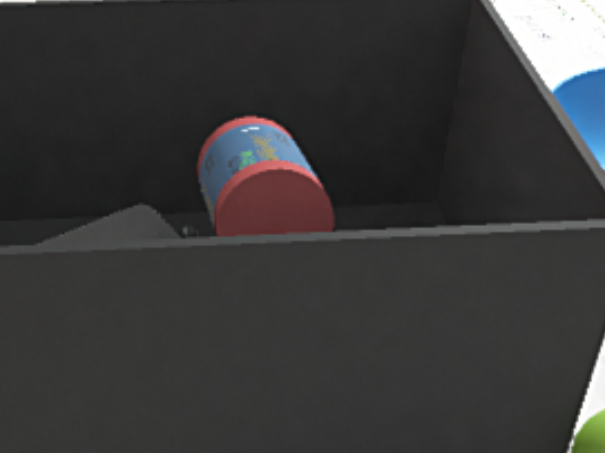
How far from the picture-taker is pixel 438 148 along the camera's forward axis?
79.9cm

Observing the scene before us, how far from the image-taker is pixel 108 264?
0.494 meters

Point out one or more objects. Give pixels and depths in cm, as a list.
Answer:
- bottle [260,181]: 58.9 cm

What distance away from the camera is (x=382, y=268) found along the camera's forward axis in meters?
0.521

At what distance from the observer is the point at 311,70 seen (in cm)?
74.4

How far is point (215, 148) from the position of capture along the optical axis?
25.73 inches

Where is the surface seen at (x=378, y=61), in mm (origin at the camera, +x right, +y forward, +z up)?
(49, 748, 110)

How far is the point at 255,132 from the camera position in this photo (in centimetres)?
64.8

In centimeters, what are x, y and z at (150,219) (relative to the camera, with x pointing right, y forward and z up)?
(-9.3, 67.0, 0.4)

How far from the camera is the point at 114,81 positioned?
2.373 ft

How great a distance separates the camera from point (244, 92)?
74.5cm
